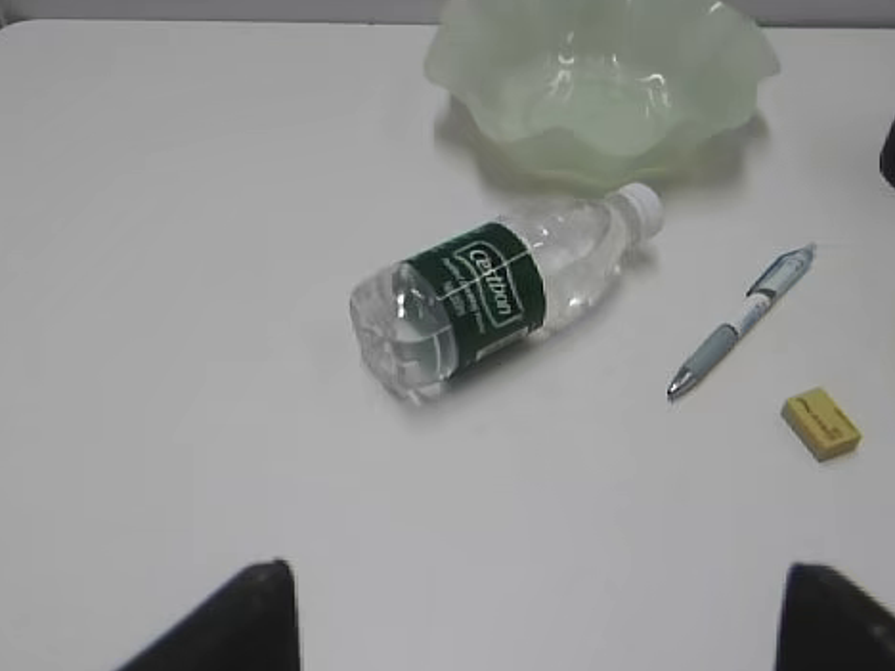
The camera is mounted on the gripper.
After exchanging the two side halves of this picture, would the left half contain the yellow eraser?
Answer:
Yes
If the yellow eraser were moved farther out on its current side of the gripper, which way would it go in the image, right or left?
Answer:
Right
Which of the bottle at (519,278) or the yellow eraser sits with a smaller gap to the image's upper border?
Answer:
The bottle
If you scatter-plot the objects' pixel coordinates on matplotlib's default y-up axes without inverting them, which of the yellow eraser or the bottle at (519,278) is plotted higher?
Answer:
The yellow eraser
